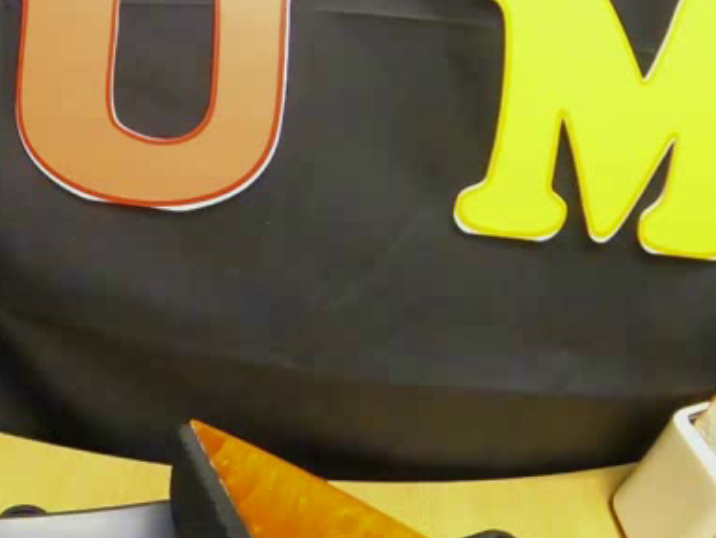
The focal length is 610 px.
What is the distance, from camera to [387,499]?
0.65 meters

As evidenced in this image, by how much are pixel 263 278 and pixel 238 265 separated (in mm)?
27

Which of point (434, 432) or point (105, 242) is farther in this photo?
point (434, 432)

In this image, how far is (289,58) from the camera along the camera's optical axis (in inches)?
19.96

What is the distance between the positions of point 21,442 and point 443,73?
0.65m

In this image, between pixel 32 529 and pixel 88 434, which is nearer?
pixel 32 529

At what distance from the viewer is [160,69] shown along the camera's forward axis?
1.667ft

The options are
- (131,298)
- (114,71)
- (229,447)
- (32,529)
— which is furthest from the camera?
(131,298)

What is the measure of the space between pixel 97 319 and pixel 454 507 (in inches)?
19.21

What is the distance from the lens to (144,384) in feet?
1.97

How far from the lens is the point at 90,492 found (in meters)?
0.56

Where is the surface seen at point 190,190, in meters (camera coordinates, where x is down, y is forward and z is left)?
(-0.084, 0.535, 0.157)

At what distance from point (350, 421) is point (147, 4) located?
1.729 ft

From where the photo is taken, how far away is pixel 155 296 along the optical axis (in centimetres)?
56.2

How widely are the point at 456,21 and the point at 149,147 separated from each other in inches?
12.66

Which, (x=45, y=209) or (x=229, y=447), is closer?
(x=229, y=447)

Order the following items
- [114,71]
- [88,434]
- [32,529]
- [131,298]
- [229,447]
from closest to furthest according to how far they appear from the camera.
[32,529], [229,447], [114,71], [131,298], [88,434]

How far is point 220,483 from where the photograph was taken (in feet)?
0.41

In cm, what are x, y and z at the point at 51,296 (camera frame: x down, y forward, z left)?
(3.8, 55.5, 31.7)

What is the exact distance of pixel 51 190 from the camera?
20.79 inches

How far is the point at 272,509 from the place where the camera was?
0.382 feet

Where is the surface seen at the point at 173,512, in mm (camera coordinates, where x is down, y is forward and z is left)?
(74, 140, 41)

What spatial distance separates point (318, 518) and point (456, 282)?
46.3 cm
